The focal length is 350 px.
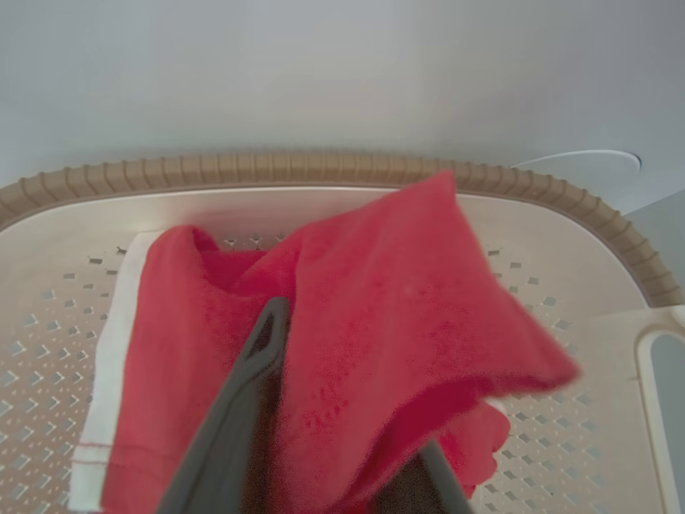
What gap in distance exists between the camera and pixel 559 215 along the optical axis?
17.8 centimetres

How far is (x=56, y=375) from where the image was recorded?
15.7cm

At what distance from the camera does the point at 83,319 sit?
0.166 metres

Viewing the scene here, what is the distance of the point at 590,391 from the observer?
17.8 cm

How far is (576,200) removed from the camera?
17.0 cm

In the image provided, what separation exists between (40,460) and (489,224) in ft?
0.826

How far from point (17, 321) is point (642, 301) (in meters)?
0.285

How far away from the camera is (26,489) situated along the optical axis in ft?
0.448

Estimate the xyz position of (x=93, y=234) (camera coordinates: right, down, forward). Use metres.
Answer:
(-0.118, -0.011, 0.155)

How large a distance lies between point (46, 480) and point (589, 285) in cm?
28.4

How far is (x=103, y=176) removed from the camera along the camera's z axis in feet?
0.466

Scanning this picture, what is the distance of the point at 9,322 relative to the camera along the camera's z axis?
0.139m

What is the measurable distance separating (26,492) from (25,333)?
0.073m

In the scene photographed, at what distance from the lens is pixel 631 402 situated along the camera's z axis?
0.537ft

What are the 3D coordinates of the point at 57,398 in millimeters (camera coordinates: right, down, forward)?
(-143, 71, 156)

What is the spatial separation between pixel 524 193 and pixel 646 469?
0.446ft

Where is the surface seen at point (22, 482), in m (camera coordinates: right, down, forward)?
(-0.145, 0.103, 0.136)

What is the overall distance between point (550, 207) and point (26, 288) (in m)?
0.250
